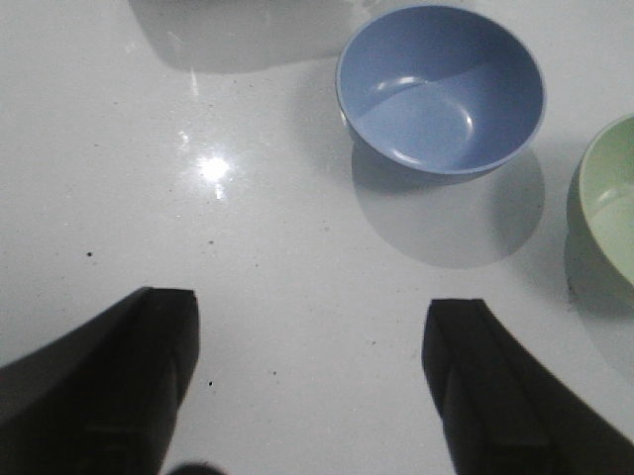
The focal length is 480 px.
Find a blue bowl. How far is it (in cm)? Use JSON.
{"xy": [441, 89], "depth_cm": 36.8}
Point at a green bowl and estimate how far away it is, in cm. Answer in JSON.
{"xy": [601, 188], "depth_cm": 32.3}
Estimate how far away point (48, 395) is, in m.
0.070
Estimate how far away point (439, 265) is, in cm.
32.1
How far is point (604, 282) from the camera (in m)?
0.277
